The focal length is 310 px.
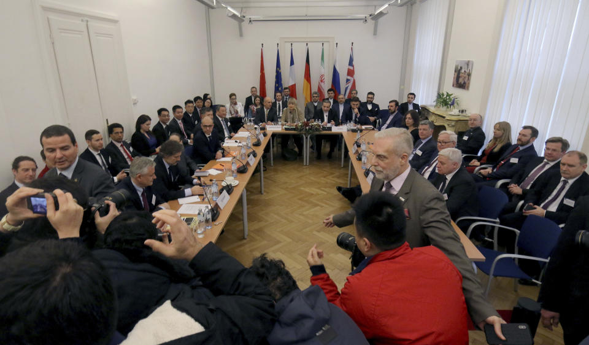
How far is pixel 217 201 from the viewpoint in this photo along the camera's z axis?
10.3 feet

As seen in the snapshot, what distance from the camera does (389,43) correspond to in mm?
9922

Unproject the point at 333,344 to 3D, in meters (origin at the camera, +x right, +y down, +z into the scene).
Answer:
(0.13, 0.59, 1.08)

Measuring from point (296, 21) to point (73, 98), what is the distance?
7.40 metres

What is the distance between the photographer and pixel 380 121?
8742mm

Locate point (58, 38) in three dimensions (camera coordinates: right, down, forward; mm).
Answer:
(-3030, -1714, 4020)

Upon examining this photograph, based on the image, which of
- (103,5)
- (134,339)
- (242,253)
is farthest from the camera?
(103,5)

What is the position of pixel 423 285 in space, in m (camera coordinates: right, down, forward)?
(0.54, 0.47, 1.30)

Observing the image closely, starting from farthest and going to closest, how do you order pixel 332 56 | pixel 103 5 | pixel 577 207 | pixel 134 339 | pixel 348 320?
pixel 332 56 → pixel 103 5 → pixel 577 207 → pixel 348 320 → pixel 134 339

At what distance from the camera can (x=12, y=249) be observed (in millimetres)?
1378

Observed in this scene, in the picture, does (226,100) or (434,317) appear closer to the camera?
(434,317)

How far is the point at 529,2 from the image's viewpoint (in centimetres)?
488

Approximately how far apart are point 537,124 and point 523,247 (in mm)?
2831

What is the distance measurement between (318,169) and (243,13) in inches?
244

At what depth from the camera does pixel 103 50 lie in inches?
194

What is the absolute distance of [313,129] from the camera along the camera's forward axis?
683 cm

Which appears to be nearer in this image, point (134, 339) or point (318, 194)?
point (134, 339)

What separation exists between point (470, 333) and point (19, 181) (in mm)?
4445

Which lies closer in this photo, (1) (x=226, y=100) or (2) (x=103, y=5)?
(2) (x=103, y=5)

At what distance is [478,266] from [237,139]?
189 inches

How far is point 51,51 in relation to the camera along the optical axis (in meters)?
3.93

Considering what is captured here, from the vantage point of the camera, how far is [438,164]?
3.32 m

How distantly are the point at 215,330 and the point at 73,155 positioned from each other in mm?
2113
